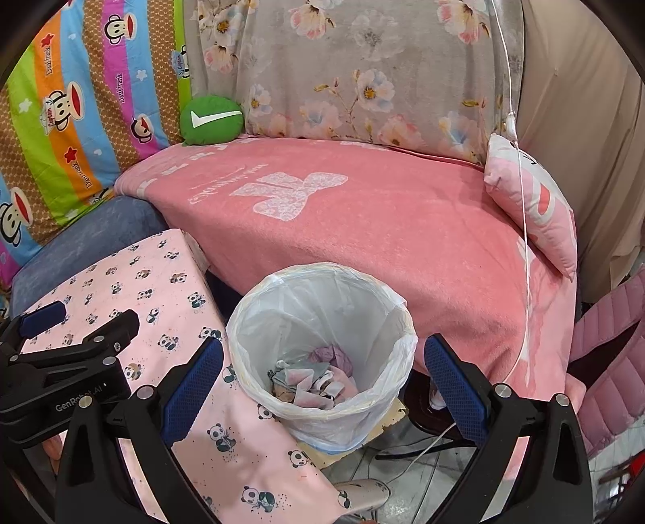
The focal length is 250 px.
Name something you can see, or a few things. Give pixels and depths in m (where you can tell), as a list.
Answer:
- pink blanket [363, 217]: 0.477 m
- pink pillow [531, 210]: 0.417 m
- floral quilt [355, 72]: 0.698 m
- green cushion [211, 120]: 0.995 m
- pink chair [608, 355]
- white plastic bag [322, 306]: 0.445 m

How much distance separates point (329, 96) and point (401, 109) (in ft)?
0.955

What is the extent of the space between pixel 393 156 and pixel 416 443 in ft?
3.573

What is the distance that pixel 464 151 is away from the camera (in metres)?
0.717

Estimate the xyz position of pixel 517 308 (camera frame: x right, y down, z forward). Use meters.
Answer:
(0.307, 0.059, 0.307)

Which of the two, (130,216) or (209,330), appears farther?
(130,216)

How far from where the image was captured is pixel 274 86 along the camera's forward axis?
0.869 meters

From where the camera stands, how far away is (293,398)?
0.390 m

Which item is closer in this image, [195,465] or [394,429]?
[195,465]

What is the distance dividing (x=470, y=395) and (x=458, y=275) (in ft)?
1.102

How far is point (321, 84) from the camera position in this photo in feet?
2.592

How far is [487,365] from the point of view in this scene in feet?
1.037

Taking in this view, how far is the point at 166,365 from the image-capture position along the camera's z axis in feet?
0.902

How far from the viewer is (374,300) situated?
38.3cm

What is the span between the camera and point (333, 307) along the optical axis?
0.446 m

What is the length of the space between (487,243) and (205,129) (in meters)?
1.266

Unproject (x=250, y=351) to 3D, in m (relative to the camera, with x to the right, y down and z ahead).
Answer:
(-0.108, 0.118, 0.347)

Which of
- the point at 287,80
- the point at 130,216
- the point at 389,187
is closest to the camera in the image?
the point at 389,187
